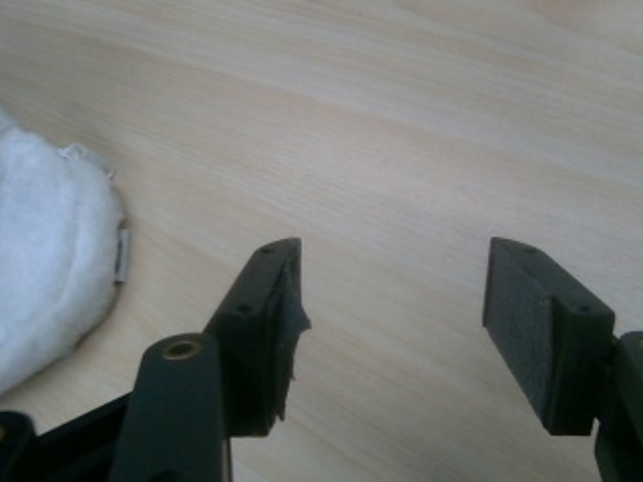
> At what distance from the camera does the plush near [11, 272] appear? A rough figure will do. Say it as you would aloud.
eight inches
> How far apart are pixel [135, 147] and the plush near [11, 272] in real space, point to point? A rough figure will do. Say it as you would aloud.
three inches
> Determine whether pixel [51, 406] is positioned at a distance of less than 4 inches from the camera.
no
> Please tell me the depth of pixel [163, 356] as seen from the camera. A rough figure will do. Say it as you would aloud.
three inches
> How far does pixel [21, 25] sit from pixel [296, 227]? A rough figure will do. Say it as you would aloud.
ten inches
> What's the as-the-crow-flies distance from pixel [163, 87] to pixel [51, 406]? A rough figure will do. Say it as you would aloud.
six inches
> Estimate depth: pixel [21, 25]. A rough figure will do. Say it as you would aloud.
twelve inches
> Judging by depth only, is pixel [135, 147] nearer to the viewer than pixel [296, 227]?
no
